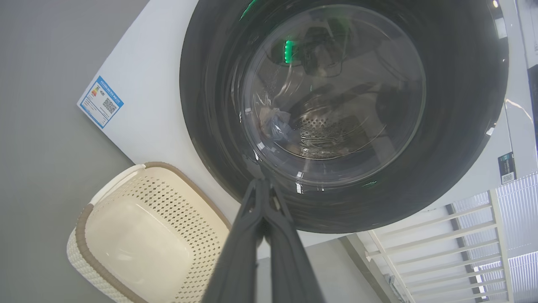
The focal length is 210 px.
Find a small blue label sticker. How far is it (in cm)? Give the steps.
Location: (101, 103)
Endpoints: (88, 90), (113, 115)
Size in pixels = √((113 − 88)² + (115 − 90)²) = 35 px
Physical size ≈ 7.7 cm
Depth = focal length × physical size ÷ size in pixels = 210 × 7.7 ÷ 35 = 46.2 cm
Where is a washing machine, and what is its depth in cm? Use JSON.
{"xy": [355, 98], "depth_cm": 36.5}
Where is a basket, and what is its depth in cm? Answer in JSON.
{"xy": [148, 236], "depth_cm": 48.6}
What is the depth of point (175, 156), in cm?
47.5
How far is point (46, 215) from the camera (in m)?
0.347
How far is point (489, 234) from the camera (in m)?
1.124
